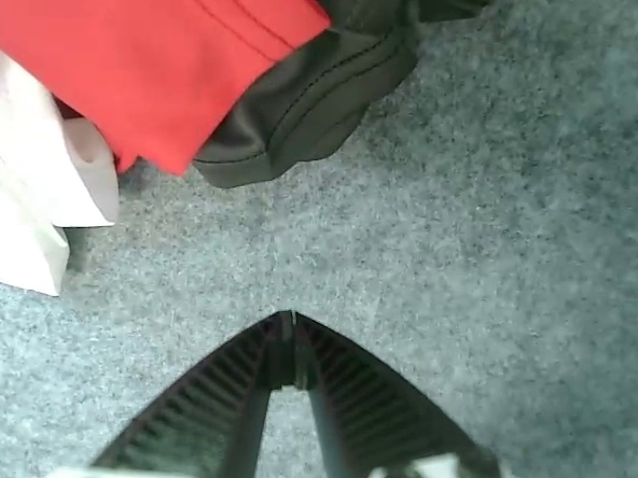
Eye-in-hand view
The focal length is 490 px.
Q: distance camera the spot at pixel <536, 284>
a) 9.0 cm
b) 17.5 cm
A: b
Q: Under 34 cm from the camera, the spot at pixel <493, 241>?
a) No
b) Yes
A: b
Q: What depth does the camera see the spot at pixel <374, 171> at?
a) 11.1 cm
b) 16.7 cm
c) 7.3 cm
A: b
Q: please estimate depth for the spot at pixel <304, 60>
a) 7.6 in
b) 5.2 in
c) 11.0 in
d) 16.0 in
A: b
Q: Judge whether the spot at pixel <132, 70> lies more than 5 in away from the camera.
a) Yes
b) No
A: b
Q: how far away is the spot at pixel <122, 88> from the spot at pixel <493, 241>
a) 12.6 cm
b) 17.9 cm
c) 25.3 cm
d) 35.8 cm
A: a
